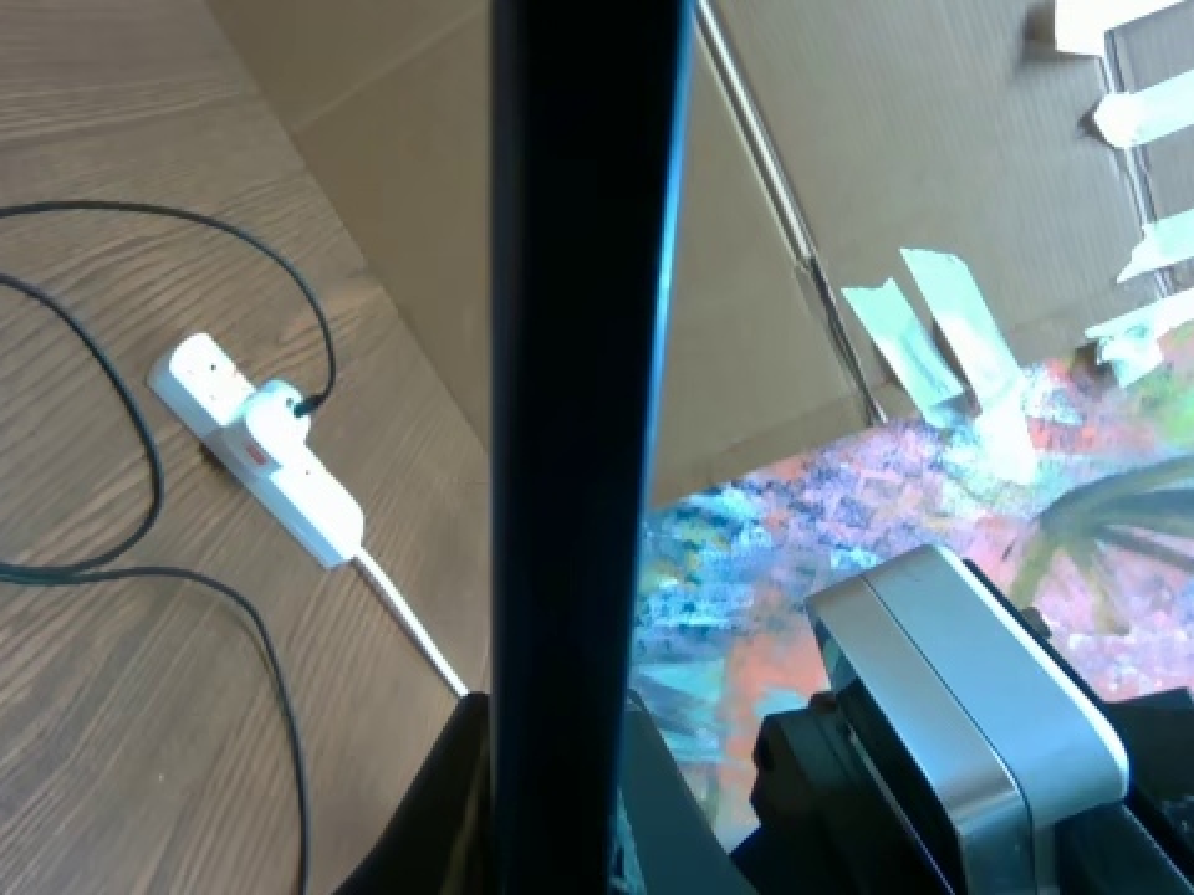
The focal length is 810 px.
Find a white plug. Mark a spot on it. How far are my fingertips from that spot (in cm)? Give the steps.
Where the fingertips would meet: at (511, 735), depth ≈ 9.5 cm
White plug: at (237, 413), depth ≈ 56.5 cm
Ahead = object depth - fingertip depth = 56.5 - 9.5 = 47.0 cm
Right of the fingertips ≈ -19.6 cm
Down from the fingertips ≈ -5.8 cm
Distance = √(ahead² + right² + down²) = √(47.0² + (-19.6)² + (-5.8)²) = 51.3 cm
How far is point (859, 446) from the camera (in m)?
0.988
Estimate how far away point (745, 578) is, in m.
1.095
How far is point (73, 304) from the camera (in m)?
0.518
